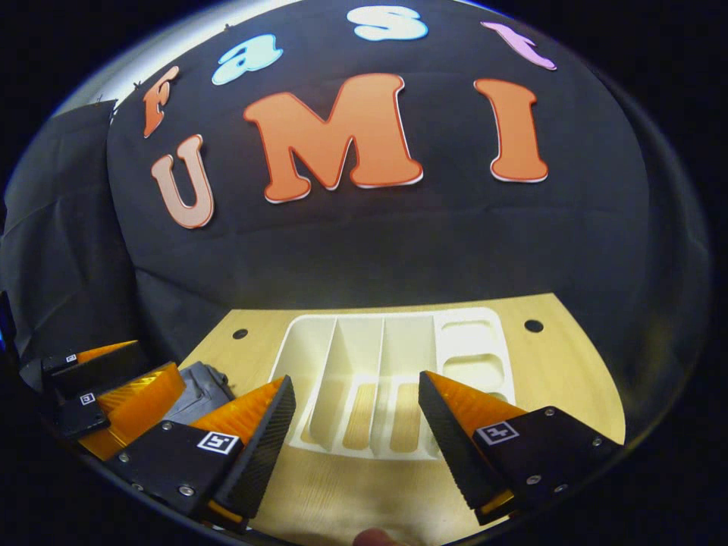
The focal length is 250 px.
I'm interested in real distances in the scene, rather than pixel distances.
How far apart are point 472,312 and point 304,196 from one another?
42.2 cm

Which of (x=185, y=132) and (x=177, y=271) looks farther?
(x=177, y=271)

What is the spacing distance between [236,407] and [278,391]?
29 millimetres

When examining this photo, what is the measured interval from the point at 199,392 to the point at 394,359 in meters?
0.434

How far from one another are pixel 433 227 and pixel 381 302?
0.274 m

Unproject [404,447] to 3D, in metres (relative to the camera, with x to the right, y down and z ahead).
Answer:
(0.072, 0.311, 0.286)

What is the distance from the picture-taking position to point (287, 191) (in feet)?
1.616

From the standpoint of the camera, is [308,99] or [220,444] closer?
[220,444]

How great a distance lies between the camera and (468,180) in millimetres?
421

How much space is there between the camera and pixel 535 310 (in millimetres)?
517

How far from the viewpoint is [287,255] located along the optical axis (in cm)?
60.4

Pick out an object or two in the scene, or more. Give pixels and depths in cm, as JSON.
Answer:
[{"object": "cutlery tray", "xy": [390, 379], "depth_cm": 42.9}]

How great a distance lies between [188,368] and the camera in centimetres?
45.9

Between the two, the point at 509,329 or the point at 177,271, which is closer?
the point at 509,329

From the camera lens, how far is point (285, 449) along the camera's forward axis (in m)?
0.294

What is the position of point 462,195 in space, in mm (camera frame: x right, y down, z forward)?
(203, -179, 442)

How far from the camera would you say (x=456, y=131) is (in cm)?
36.3

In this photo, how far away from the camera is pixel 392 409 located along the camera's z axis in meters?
0.364
